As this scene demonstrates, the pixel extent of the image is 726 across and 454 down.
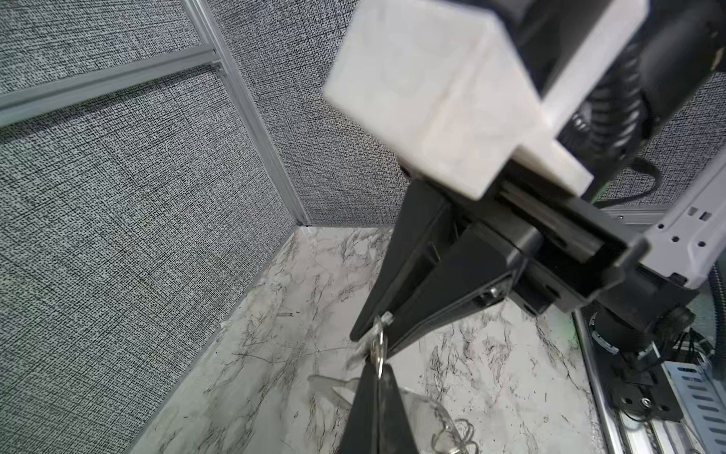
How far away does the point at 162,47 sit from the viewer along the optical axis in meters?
0.541

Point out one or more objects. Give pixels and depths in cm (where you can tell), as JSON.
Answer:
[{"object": "thin metal keyring", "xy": [380, 351]}, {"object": "marble tabletop", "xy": [275, 355], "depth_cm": 51.5}, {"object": "silver screw", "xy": [491, 290]}]

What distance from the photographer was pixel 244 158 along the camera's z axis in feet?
2.368

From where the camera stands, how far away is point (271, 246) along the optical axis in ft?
2.605

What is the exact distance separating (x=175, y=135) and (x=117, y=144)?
4.07 inches

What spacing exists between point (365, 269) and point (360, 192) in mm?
238

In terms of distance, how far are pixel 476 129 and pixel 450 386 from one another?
1.443 ft

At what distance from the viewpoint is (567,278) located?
97 mm

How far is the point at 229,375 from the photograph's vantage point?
51.1 cm

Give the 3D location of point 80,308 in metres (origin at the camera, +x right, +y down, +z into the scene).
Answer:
(-0.466, 0.127, 0.444)

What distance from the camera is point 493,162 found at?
0.049 meters

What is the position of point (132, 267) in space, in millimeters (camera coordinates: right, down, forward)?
(-435, 73, 506)

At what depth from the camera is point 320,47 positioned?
1.837ft

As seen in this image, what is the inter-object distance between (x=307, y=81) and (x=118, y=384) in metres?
0.680

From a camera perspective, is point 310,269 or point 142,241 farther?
point 310,269

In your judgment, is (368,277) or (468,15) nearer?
(468,15)

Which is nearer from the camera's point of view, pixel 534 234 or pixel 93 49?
pixel 534 234

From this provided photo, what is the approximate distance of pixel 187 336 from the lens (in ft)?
1.915
